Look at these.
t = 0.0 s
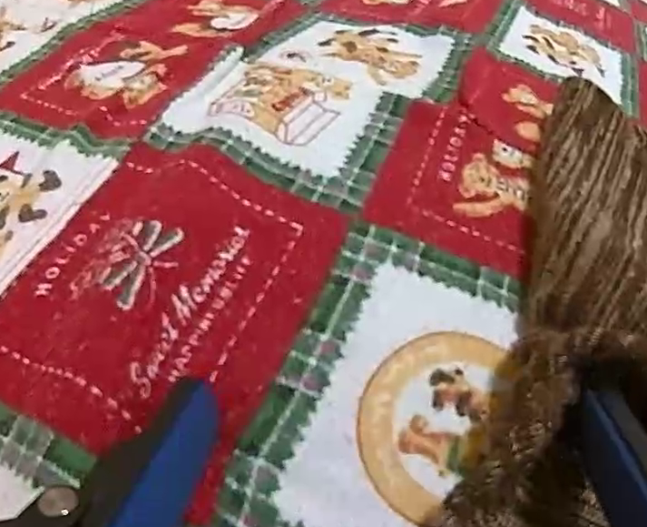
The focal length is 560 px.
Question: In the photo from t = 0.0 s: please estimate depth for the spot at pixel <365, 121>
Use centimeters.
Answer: 18.5 centimetres.

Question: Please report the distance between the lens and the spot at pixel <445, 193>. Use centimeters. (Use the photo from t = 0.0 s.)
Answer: 16.4 centimetres.

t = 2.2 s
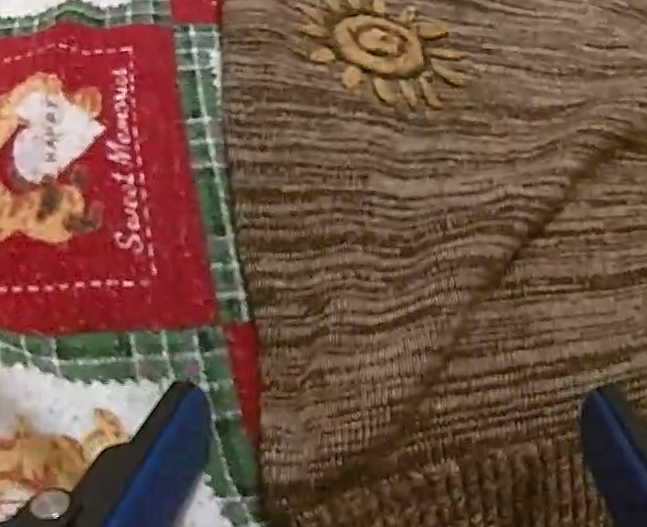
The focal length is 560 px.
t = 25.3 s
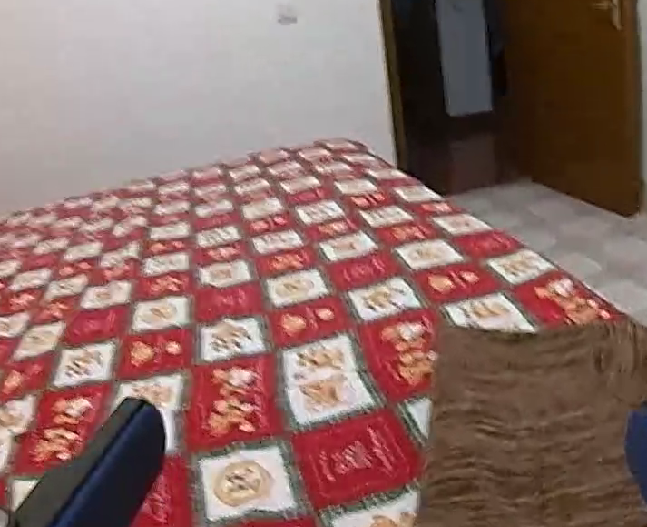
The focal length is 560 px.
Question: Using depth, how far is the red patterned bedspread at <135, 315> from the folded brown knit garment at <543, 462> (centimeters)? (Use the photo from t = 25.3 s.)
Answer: 55.6 centimetres.

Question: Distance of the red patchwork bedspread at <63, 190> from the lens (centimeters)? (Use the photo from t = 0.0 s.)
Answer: 14.6 centimetres.

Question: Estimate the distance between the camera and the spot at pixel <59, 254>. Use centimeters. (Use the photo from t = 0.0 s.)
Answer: 13.0 centimetres.

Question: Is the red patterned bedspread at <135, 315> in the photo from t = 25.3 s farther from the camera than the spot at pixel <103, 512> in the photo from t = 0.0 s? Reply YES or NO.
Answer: YES.

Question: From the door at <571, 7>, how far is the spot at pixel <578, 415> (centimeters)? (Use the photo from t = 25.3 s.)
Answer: 229.8 centimetres.

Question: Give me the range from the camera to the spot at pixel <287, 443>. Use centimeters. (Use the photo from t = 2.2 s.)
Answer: 11.3 centimetres.

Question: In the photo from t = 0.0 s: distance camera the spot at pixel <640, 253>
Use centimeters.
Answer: 14.5 centimetres.

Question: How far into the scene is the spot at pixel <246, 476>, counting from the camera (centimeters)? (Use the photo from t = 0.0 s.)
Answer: 10.0 centimetres.

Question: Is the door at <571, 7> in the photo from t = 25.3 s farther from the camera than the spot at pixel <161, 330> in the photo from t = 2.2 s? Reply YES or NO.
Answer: YES.

